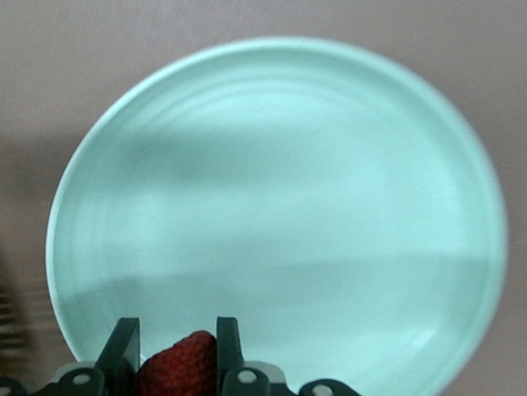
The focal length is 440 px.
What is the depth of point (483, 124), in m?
0.200
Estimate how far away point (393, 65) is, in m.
0.195
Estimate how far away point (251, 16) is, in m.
0.190
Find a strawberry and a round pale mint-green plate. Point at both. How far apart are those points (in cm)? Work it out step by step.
Strawberry: at (175, 385), depth ~ 13.0 cm
Round pale mint-green plate: at (288, 186), depth ~ 20.4 cm
Gap in the image plane ~ 7.5 cm
Depth gap = 20.4 - 13.0 = 7.4 cm
Distance = sqrt(gap in the image plane**2 + depth gap**2) = sqrt(7.5**2 + 7.4**2) = 10.5 cm
